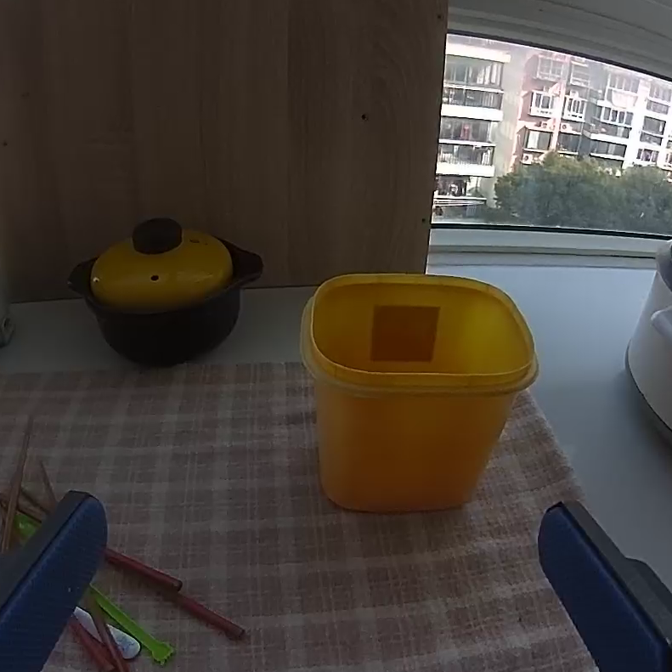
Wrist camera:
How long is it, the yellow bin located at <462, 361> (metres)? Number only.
0.171
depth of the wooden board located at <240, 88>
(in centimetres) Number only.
50.3
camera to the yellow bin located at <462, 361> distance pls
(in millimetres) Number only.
400
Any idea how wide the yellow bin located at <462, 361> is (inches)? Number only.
4.6
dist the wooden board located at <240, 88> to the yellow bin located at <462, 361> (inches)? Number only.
14.2
